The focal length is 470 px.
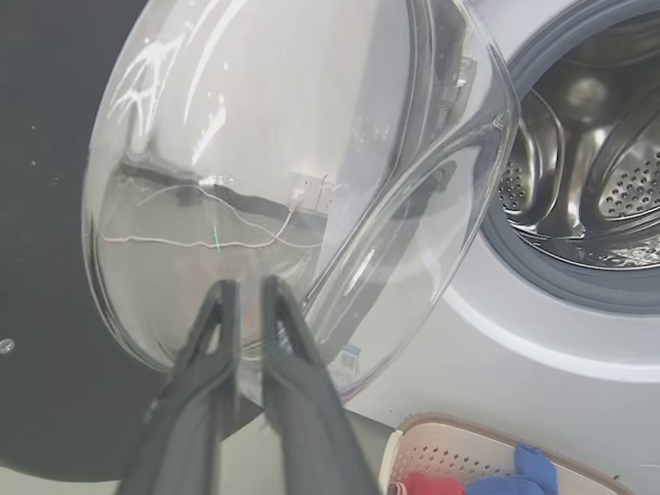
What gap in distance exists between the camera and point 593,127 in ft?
2.77

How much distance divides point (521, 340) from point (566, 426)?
0.445 ft

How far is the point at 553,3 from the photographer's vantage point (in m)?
0.46

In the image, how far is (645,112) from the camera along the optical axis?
81.0cm

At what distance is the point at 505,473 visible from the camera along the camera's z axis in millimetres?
609

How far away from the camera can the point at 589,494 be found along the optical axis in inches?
23.13

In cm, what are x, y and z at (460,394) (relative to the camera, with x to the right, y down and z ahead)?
(17.3, 20.0, 66.5)

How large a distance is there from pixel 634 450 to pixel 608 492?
85mm

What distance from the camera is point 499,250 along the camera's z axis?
57.9 cm

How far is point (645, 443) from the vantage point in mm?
619

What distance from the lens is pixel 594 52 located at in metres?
0.77

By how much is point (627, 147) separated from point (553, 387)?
18.04 inches

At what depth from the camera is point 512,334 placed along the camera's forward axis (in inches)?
24.26

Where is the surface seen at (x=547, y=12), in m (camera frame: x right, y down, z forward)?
(0.200, -0.220, 0.468)

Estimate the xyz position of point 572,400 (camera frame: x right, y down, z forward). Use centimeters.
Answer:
(29.8, 19.0, 61.9)
